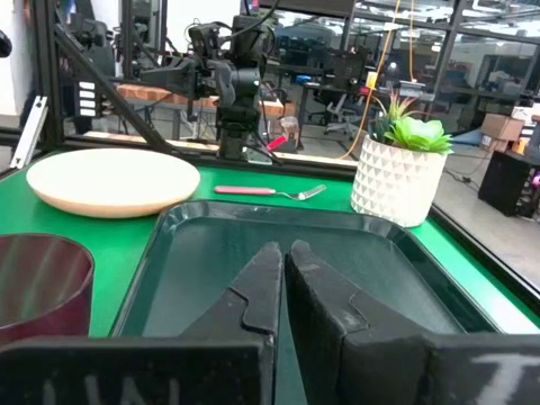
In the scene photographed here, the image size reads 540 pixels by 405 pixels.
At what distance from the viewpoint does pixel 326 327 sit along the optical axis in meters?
0.066

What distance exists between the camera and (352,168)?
811 millimetres

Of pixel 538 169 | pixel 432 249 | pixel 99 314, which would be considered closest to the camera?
pixel 99 314

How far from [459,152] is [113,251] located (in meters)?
5.075

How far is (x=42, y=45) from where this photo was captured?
630 mm

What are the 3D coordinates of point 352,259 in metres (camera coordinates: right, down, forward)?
(0.105, 0.072, 0.467)

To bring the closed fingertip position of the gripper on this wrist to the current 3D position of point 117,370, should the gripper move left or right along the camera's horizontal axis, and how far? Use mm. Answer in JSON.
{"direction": "left", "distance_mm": 21}

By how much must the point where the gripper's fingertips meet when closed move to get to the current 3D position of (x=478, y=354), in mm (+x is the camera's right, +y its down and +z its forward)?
(13, -4, -74)

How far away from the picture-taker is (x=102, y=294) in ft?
1.125

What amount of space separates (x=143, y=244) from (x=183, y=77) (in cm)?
27.9

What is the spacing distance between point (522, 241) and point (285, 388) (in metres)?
2.959

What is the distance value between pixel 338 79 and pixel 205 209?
2721 millimetres

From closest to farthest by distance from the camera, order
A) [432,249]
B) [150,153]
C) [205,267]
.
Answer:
[205,267]
[432,249]
[150,153]

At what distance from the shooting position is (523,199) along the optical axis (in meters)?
2.984

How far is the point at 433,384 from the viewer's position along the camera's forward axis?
0.036 metres

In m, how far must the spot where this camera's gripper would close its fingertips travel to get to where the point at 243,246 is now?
0.350

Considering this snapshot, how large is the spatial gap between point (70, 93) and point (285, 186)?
47.0 centimetres

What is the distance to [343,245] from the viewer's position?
1.626ft

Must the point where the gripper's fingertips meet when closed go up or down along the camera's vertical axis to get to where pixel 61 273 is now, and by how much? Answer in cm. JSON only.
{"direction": "down", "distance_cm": 2.9}

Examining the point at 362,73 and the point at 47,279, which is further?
the point at 362,73

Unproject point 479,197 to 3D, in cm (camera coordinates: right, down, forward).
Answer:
(191.5, -4.7, 337.5)

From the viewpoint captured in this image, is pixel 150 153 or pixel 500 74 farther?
pixel 500 74

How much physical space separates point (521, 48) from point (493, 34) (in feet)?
1.429

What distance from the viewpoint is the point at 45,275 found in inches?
9.22

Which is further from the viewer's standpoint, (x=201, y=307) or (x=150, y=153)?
(x=150, y=153)

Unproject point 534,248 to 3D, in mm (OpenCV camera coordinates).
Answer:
(1832, 315, 2563)

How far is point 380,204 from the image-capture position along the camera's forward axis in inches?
22.73
